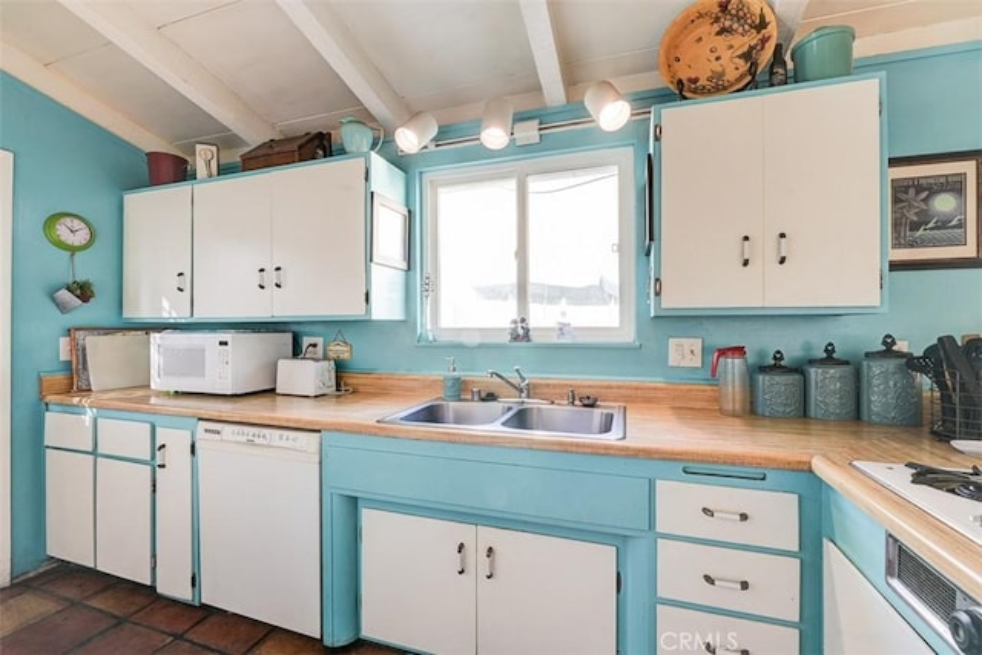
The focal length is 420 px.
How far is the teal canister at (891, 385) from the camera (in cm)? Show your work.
Opposite edges: (889, 333), (889, 425)
True size ≈ 31.0 cm
Size in the image = 425 − 333 = 92 px
Distance = focal length × true size / size in the image = 420 × 31.0 / 92 = 141.5 cm
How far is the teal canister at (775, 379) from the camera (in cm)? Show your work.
Opposite edges: (778, 348), (778, 418)
True size ≈ 25.5 cm
Size in the image = 418 − 348 = 70 px
Distance = focal length × true size / size in the image = 420 × 25.5 / 70 = 153.0 cm
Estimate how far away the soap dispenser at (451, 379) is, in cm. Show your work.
Opposite edges: (452, 357), (452, 400)
True size ≈ 20.7 cm
Size in the image = 400 − 357 = 43 px
Distance = focal length × true size / size in the image = 420 × 20.7 / 43 = 202.2 cm
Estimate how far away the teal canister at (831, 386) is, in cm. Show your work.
Opposite edges: (831, 341), (831, 421)
True size ≈ 28.2 cm
Size in the image = 421 − 341 = 80 px
Distance = focal length × true size / size in the image = 420 × 28.2 / 80 = 148.1 cm
